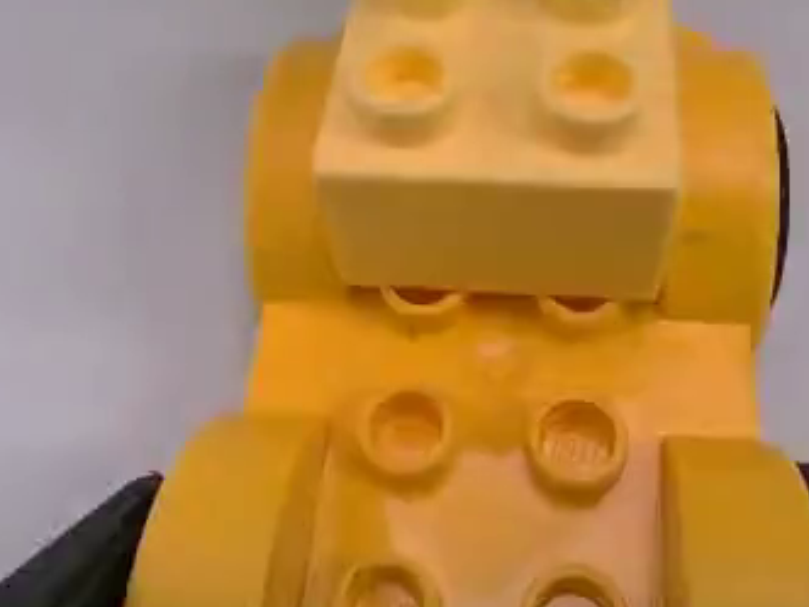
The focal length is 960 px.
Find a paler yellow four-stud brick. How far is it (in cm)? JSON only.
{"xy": [500, 157], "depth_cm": 8.5}
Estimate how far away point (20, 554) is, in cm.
10.6
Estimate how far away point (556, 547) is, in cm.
8.6
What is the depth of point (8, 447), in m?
0.113
